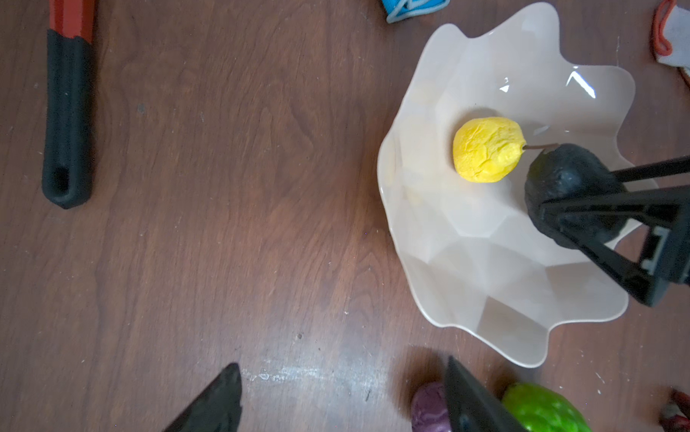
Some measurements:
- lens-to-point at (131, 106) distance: 19.8 cm.
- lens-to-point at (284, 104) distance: 22.4 cm.
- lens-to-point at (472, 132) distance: 23.0 cm.
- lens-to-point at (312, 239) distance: 22.5 cm.
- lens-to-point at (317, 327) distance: 22.3 cm.
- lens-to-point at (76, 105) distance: 17.9 cm.
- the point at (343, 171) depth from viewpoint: 23.3 cm.
